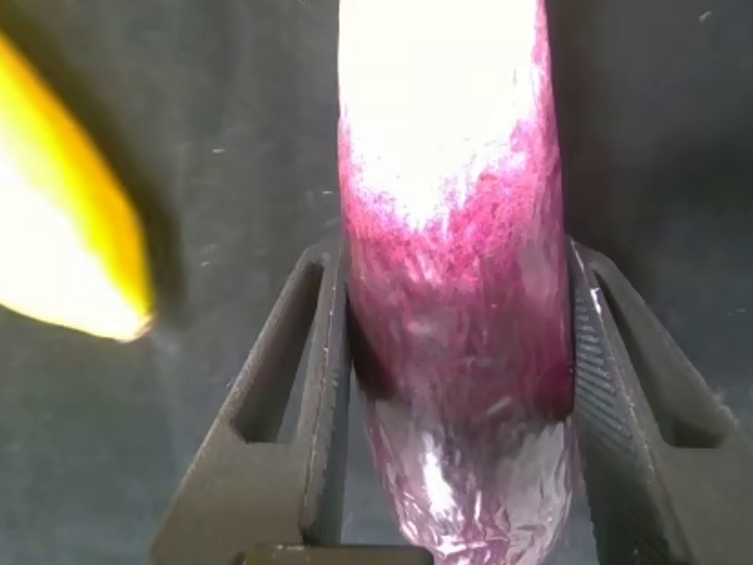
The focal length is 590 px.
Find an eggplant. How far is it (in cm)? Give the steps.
Location: (451, 226)
Endpoints: (349, 272), (566, 258)
Span in the image = sqrt((566 - 349)^2 + (272 - 258)^2) = 217 px
True span ≈ 3.7 cm
Depth = focal length * true span / span in the image = 590 * 3.7 / 217 = 10.1 cm
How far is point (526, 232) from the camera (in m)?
0.095
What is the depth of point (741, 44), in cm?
11.4
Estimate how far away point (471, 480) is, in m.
0.109
